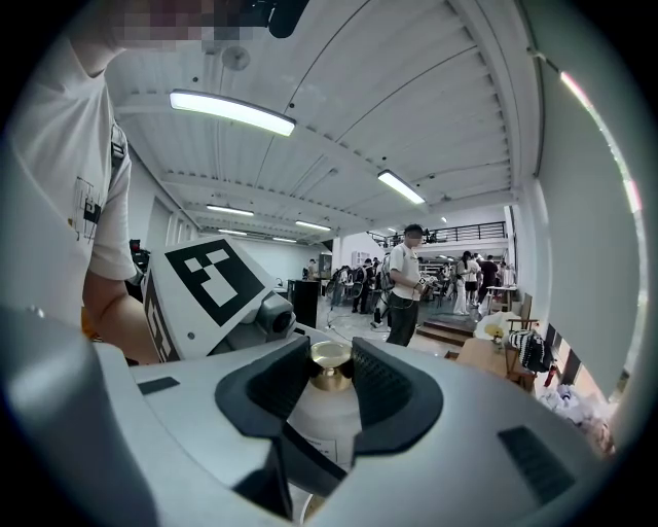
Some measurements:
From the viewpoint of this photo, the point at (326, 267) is 535 centimetres away.
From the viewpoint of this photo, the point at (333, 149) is 184 centimetres away.
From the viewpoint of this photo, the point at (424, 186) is 263 centimetres away.
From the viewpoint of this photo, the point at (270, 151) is 198 centimetres away.
